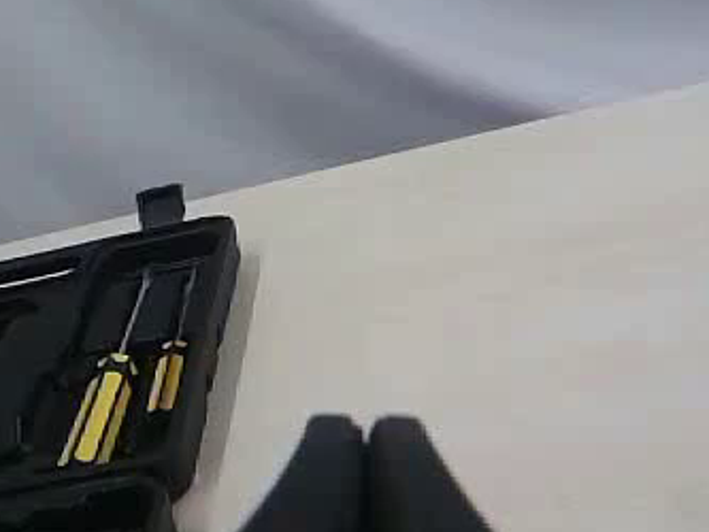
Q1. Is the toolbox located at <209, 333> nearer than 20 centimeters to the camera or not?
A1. No.

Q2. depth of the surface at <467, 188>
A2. Maybe 63.9 centimeters.

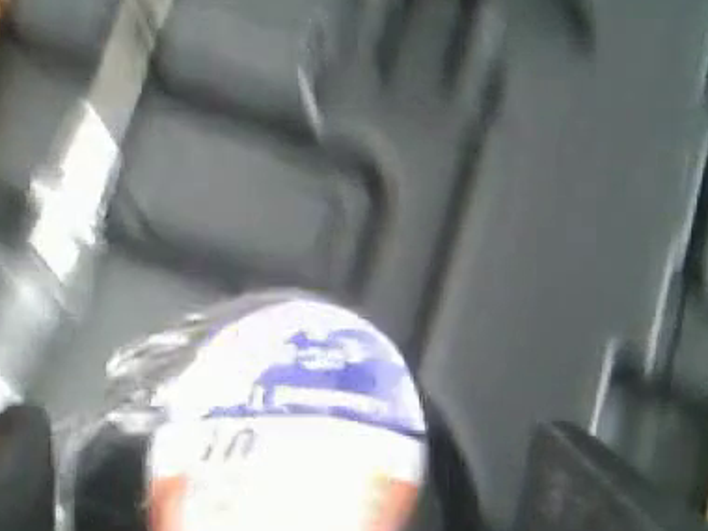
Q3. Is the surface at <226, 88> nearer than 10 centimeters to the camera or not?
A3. No.

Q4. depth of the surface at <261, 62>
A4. Maybe 19.7 centimeters.

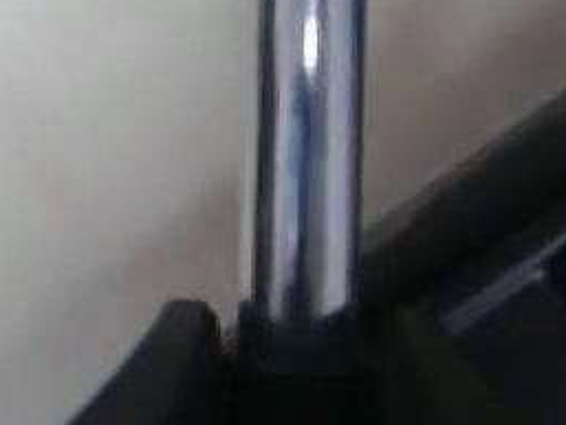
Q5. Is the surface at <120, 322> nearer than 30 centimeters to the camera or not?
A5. Yes.

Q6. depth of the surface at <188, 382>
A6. Maybe 9.8 centimeters.

